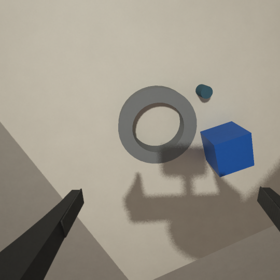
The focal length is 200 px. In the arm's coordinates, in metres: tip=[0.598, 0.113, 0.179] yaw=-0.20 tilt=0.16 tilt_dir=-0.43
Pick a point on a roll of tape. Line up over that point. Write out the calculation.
Roll of tape: at (168, 147)
Spot straight below the gripper: (142, 112)
Gap right in the image ≈ 0.038 m
Gap up in the image ≈ -0.051 m
Image right, in the arm's axes = (cos(yaw), sin(yaw)) = (cos(-0.20), sin(-0.20)) = (0.980, -0.199)
Image up, in the arm's axes = (-sin(yaw), cos(yaw)) = (0.199, 0.980)
Move = gap right × image right + gap up × image up = 0.038 × (0.980, -0.199) + (-0.051) × (0.199, 0.980) = (0.027, -0.058) m
Goal = tip + move = (0.598, 0.113) + (0.027, -0.058) = (0.625, 0.055) m
Length of the move = √(0.027² + (-0.058)²) = 0.064 m
Already lined up (within 0.02 m)? 0.064 ≥ 0.02, so no
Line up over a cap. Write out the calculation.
Cap: at (203, 91)
Spot straight below the gripper: (142, 112)
Gap right in the image ≈ 0.086 m
Gap up in the image ≈ 0.033 m
Image right, in the arm's axes = (cos(yaw), sin(yaw)) = (cos(-0.20), sin(-0.20)) = (0.980, -0.199)
Image up, in the arm's axes = (-sin(yaw), cos(yaw)) = (0.199, 0.980)
Move = gap right × image right + gap up × image up = 0.086 × (0.980, -0.199) + 0.033 × (0.199, 0.980) = (0.091, 0.015) m
Goal = tip + move = (0.598, 0.113) + (0.091, 0.015) = (0.689, 0.128) m
Length of the move = √(0.091² + 0.015²) = 0.092 m
Already lined up (within 0.02 m)? 0.092 ≥ 0.02, so no
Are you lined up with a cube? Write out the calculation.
Cube: at (227, 148)
Spot straight below the gripper: (142, 112)
Gap right in the image ≈ 0.116 m
Gap up in the image ≈ -0.043 m
Image right, in the arm's axes = (cos(yaw), sin(yaw)) = (cos(-0.20), sin(-0.20)) = (0.980, -0.199)
Image up, in the arm's axes = (-sin(yaw), cos(yaw)) = (0.199, 0.980)
Move = gap right × image right + gap up × image up = 0.116 × (0.980, -0.199) + (-0.043) × (0.199, 0.980) = (0.105, -0.065) m
Goal = tip + move = (0.598, 0.113) + (0.105, -0.065) = (0.703, 0.048) m
Length of the move = √(0.105² + (-0.065)²) = 0.123 m
Lined up (within 0.02 m)? 0.123 ≥ 0.02, so no
